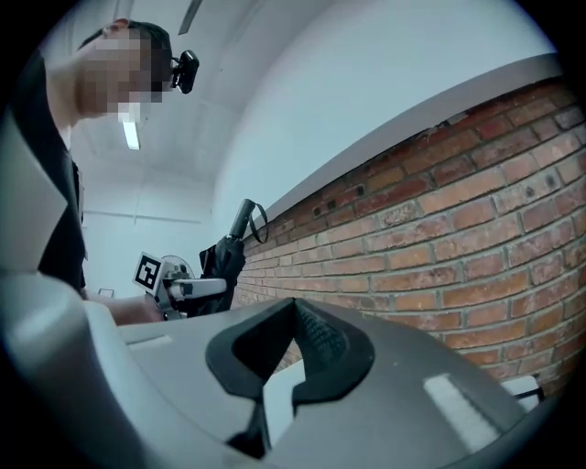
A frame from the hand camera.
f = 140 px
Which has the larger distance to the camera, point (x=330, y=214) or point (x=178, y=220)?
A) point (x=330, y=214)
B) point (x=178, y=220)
B)
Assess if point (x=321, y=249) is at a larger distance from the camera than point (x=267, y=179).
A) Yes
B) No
B)
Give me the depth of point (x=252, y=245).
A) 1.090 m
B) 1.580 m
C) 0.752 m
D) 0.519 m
A)
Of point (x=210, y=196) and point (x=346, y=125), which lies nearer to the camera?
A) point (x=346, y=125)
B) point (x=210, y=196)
A)
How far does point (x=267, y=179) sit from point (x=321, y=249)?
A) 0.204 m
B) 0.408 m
B)
